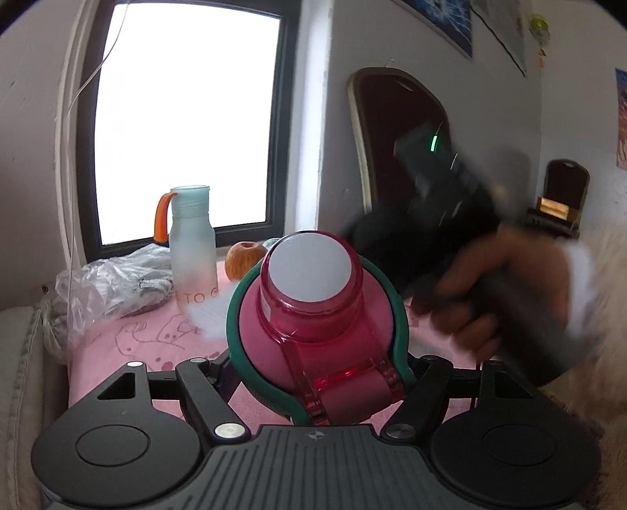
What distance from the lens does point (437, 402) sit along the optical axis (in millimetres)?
73

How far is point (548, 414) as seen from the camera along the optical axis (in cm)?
5.3

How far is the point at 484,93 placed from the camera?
882mm

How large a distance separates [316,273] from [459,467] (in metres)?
0.070

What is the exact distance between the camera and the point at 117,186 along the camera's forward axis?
47.5 cm

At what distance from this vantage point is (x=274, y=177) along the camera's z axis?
670mm

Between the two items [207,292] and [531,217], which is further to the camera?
[531,217]

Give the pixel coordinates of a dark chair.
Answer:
(396, 133)

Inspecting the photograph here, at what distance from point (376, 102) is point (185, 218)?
1.604 feet

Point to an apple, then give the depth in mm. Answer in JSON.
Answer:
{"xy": [245, 255], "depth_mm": 435}

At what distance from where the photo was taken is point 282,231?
729 mm

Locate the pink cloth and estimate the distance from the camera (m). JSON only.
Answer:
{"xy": [145, 337], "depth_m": 0.302}

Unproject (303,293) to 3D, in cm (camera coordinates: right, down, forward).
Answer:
(-0.4, 0.6, 9.3)

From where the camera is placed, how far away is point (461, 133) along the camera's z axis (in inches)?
33.83

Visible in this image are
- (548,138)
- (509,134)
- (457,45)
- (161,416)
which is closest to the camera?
(161,416)

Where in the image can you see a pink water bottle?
(318,314)

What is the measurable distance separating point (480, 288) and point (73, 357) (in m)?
0.415

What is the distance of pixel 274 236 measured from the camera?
71.8 cm

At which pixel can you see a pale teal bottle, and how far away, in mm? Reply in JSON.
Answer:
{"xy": [192, 243], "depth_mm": 343}

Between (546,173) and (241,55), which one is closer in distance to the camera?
(241,55)

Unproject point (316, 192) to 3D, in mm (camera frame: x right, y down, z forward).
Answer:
(-2, -179, 628)

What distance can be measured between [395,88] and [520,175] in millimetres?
1268

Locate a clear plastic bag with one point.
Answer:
(114, 283)
